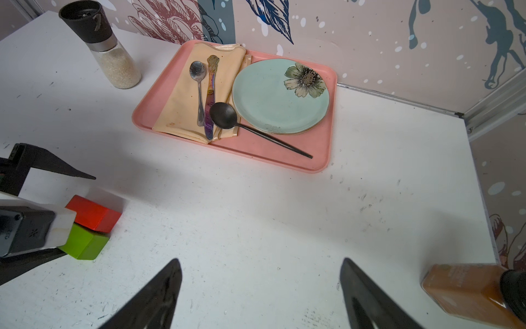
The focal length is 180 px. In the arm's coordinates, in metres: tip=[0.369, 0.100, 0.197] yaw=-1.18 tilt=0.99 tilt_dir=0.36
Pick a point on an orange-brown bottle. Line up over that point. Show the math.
Orange-brown bottle: pixel (460, 293)
Spot straight below the gripper: (255, 273)
Gap right in the picture: about 0.228 m
Gap up in the picture: about -0.017 m
Picture right, in the arm's axes = (cos(yaw), sin(yaw)) = (cos(-1.18), sin(-1.18)) = (0.381, -0.925)
Picture up, in the arm's axes = (-sin(yaw), cos(yaw)) = (0.925, 0.381)
Move = gap right * picture right + gap up * picture up = 0.228 * (0.381, -0.925) + (-0.017) * (0.925, 0.381) = (0.071, -0.217) m
Goal = tip + move = (0.369, 0.100) + (0.071, -0.217) = (0.440, -0.117) m
Distance to move = sqrt(0.071^2 + (-0.217)^2) = 0.228 m
Lined up before moving (within 0.02 m)? 0.228 >= 0.02, so no
